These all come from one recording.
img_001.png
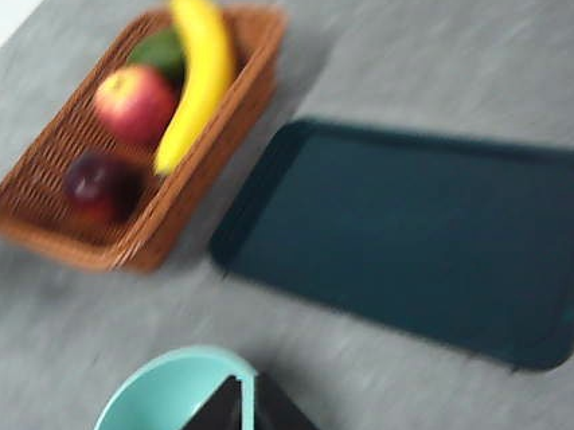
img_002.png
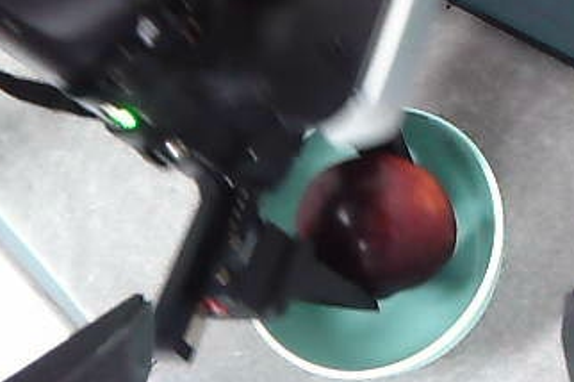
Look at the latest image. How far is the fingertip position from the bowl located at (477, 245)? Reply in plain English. Something like 22.2 cm.
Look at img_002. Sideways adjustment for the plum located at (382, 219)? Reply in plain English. I'd say 0.9 cm right.
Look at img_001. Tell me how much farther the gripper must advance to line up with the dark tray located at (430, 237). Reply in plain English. Roughly 29.0 cm.
